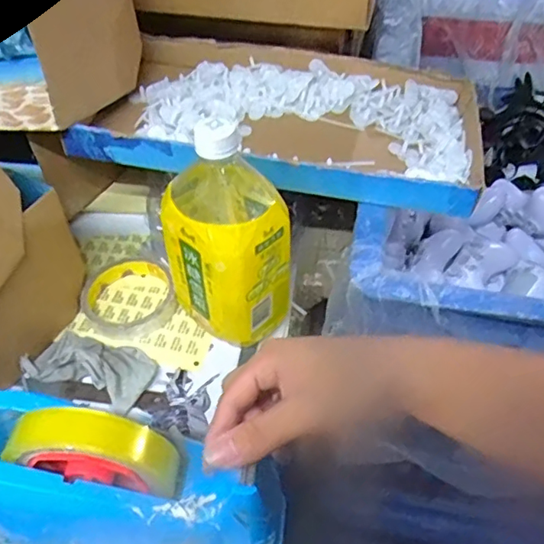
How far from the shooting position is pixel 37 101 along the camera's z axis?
0.463 meters

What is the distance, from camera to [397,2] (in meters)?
0.762

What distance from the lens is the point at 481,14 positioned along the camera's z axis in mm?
1019

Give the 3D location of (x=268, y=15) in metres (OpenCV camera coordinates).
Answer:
(-0.004, -0.268, 0.575)

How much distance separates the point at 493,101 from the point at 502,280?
0.501 meters

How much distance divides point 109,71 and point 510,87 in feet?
2.699

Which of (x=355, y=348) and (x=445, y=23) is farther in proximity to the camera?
(x=445, y=23)

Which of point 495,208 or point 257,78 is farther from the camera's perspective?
point 495,208

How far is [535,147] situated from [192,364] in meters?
0.851

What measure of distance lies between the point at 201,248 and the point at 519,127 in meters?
0.866

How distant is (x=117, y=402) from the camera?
17.80 inches

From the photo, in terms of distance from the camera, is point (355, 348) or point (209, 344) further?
point (209, 344)

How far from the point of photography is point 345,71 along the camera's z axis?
0.592 metres

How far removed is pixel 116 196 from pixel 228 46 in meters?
0.210

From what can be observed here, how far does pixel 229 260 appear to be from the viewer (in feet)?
1.331

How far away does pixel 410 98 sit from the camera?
579 millimetres

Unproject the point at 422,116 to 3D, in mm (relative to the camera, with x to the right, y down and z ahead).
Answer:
(153, -159, 562)

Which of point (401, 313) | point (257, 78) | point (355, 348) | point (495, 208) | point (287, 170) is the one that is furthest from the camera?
point (495, 208)

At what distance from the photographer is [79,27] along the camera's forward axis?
0.485 m

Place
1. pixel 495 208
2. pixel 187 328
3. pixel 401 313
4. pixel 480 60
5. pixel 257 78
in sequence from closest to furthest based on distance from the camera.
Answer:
pixel 401 313, pixel 187 328, pixel 257 78, pixel 495 208, pixel 480 60

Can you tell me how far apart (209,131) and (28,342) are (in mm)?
250

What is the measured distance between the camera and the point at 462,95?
22.18 inches

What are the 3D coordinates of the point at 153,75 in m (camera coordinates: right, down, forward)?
(-0.132, -0.220, 0.615)
